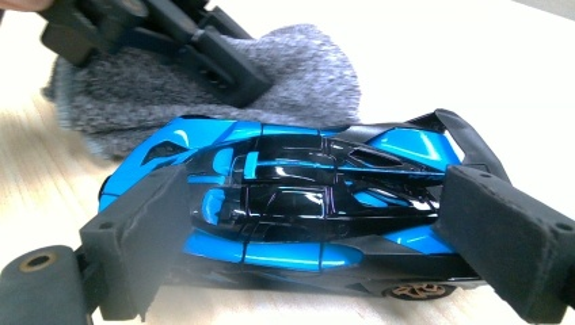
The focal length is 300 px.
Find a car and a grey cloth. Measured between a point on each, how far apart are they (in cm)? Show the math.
Car: pixel (316, 199), depth ≈ 9.5 cm
Grey cloth: pixel (118, 98), depth ≈ 13.1 cm
Offset across the image ≈ 9.4 cm
Depth offset = 13.1 − 9.5 = 3.6 cm
Straight-line distance = √(offset across the image² + depth offset²) = √(9.4² + 3.6²) = 10.1 cm
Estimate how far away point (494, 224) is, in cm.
6.6
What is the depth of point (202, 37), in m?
0.117
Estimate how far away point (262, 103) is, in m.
0.138
